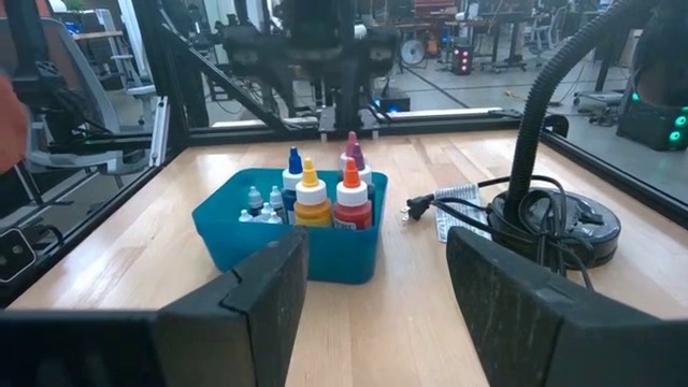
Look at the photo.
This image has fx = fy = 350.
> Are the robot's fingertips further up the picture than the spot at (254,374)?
yes
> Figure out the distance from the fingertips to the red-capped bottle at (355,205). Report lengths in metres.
0.187 m
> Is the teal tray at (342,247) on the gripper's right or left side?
left
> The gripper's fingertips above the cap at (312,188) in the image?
no
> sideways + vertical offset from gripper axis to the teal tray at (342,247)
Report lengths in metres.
left 0.014 m, down 0.091 m
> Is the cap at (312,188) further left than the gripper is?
yes
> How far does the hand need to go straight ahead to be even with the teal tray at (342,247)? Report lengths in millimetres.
166 mm
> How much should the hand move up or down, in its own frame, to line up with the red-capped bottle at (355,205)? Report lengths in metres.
down 0.057 m
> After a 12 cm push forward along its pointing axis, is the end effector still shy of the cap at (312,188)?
yes
